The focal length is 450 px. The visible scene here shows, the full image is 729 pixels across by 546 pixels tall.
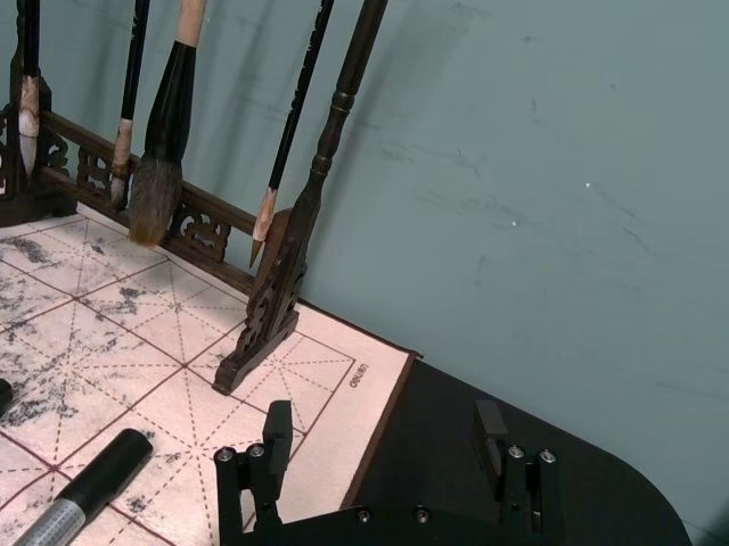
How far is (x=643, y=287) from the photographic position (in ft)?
1.181

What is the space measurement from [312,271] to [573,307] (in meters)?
0.239

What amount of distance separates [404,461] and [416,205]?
0.207 meters

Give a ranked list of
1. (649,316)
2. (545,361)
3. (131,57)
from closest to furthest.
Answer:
(131,57) < (649,316) < (545,361)

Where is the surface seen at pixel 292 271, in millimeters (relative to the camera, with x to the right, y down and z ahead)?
(-47, -1, 307)

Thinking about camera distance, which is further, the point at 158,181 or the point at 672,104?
the point at 672,104

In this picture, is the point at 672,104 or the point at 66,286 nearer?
the point at 672,104

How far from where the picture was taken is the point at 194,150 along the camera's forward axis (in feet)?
1.425

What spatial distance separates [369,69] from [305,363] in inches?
9.64

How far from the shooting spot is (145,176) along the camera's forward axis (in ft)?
0.958

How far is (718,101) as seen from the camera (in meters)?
0.306

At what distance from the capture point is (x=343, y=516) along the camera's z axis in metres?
0.103

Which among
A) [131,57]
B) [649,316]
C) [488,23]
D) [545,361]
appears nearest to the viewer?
[131,57]

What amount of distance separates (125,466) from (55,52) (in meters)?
0.424

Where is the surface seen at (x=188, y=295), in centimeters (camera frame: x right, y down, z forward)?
(-14.8, 1.9, 38.3)

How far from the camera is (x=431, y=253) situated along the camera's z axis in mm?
402

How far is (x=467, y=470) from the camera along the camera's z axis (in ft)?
1.025

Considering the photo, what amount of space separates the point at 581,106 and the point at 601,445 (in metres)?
0.305

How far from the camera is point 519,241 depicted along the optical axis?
376mm

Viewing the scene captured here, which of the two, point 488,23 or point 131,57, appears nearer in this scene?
point 131,57

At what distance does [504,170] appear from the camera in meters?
0.361

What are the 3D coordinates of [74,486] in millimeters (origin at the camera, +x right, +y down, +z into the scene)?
(-134, 100, 207)

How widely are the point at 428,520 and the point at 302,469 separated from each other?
18.7 cm
